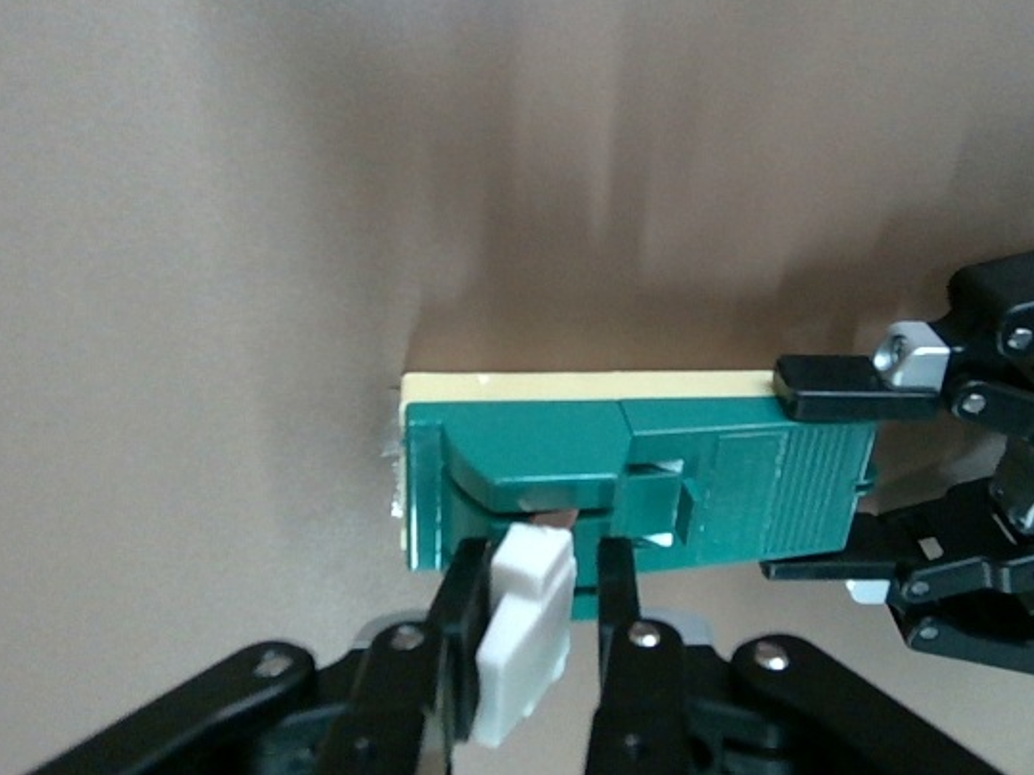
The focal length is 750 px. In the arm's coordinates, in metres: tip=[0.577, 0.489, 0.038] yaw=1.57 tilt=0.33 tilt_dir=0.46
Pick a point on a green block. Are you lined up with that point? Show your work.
Green block: at (628, 472)
Going straight down, the gripper lands at: (546, 590)
Offset right in the image ≈ 0.022 m
Offset up in the image ≈ 0.017 m
Image right, in the arm's axes = (cos(yaw), sin(yaw)) = (cos(1.57), sin(1.57)) = (0.001, 1.000)
Image up, in the arm's axes = (-sin(yaw), cos(yaw)) = (-1.000, 0.001)
Move = offset right × image right + offset up × image up = 0.022 × (0.001, 1.000) + 0.017 × (-1.000, 0.001) = (-0.017, 0.022) m
Goal = tip + move = (0.577, 0.489) + (-0.017, 0.022) = (0.560, 0.511) m
Distance to move = √((-0.017)² + 0.022²) = 0.028 m
Lined up (within 0.02 m)? 0.028 ≥ 0.02, so no
